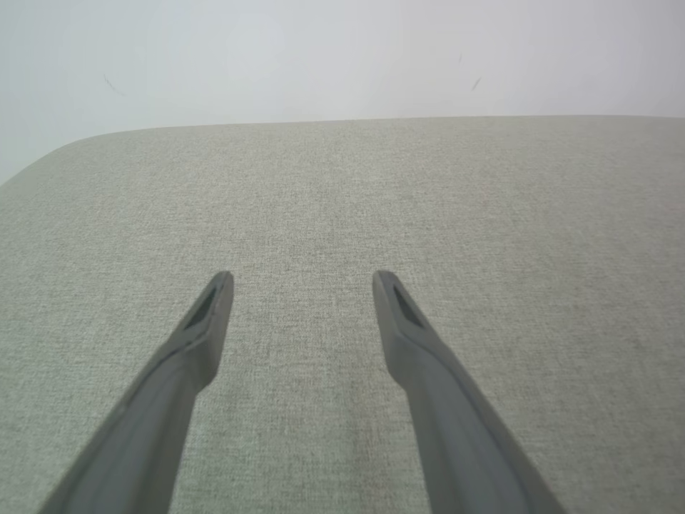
**Question:** Which of the spot at (x=534, y=193) and the spot at (x=367, y=95) is the camera farther from? Answer in JSON.
**Answer:** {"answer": "spot at (x=367, y=95)"}

**Question:** What depth does the camera see the spot at (x=65, y=209) at? Answer in cm. A rough figure will do. Answer in JSON.
**Answer:** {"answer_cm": 25}

**Question:** Need depth of the spot at (x=408, y=143) from the camera. Answer in cm. A rough figure will do. Answer in JSON.
**Answer:** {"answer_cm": 34}

**Question:** What's the distance to the spot at (x=232, y=441) from the camera position? Answer in cm. A rough figure will do. Answer in JSON.
**Answer:** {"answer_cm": 14}

**Question:** Identify whichever of the spot at (x=160, y=366) and the spot at (x=228, y=467) lies farther from the camera. Answer in JSON.
**Answer:** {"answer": "spot at (x=228, y=467)"}

**Question:** Estimate, in the real 3D scene, the distance from the spot at (x=408, y=143) to the spot at (x=367, y=95). Answer in cm. A rough figure will do. Answer in JSON.
**Answer:** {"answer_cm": 29}

**Question:** What's the spatial distance between the spot at (x=534, y=193) and the spot at (x=228, y=467)? Answer in cm. A rough figure will do. Answer in JSON.
**Answer:** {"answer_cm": 27}

